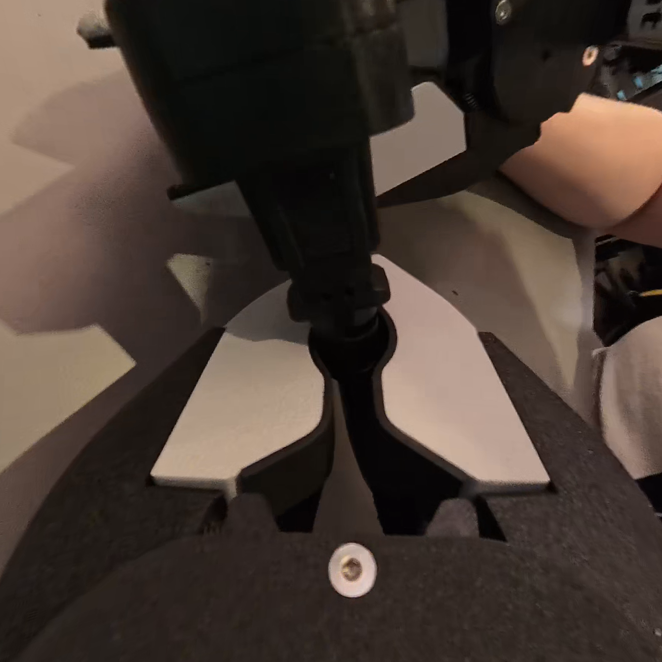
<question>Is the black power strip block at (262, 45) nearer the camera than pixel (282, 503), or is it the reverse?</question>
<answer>Closer: the black power strip block at (262, 45)</answer>
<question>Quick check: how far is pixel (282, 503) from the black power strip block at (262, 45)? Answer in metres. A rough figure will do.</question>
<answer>Around 0.07 metres.</answer>
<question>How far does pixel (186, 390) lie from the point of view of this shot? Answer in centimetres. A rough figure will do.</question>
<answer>Approximately 8 centimetres.</answer>
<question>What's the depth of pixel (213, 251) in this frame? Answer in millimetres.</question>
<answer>It's about 140 millimetres away.</answer>
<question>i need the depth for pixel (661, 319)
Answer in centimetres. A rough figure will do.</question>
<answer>Roughly 29 centimetres from the viewpoint.</answer>
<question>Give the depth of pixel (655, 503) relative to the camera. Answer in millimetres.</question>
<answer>About 221 millimetres from the camera.</answer>
